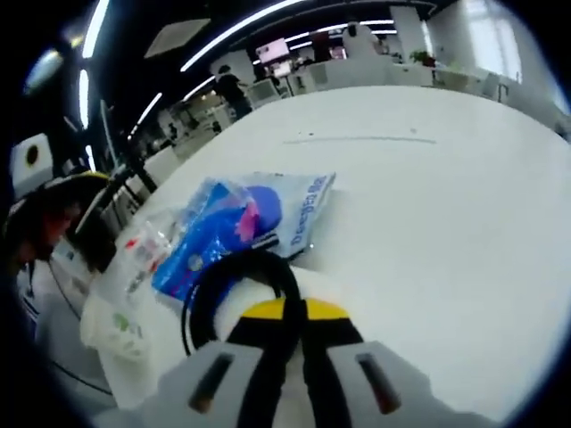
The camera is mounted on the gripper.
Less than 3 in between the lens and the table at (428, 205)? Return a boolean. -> false
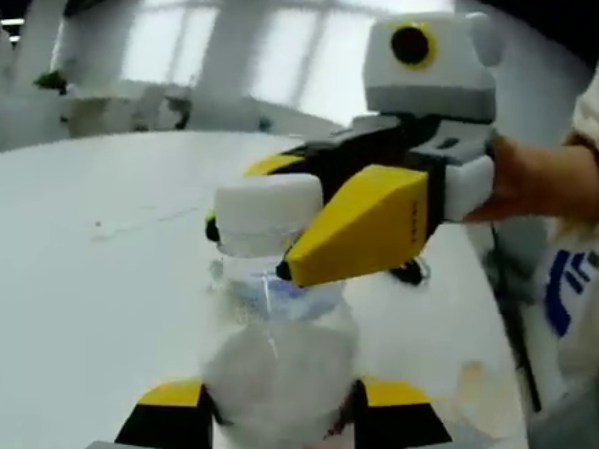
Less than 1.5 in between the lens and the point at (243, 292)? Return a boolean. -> false
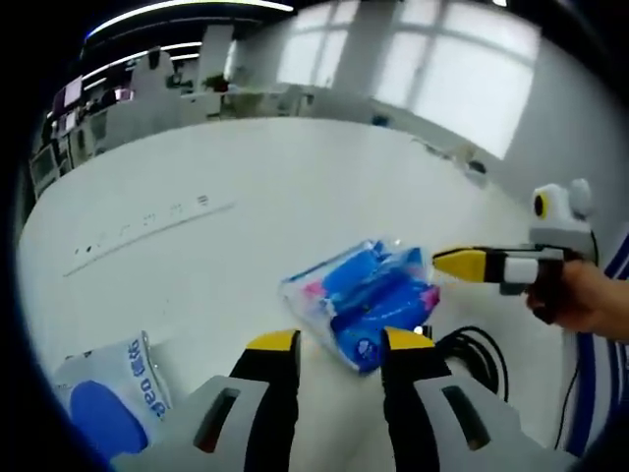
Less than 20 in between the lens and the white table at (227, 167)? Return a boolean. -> true
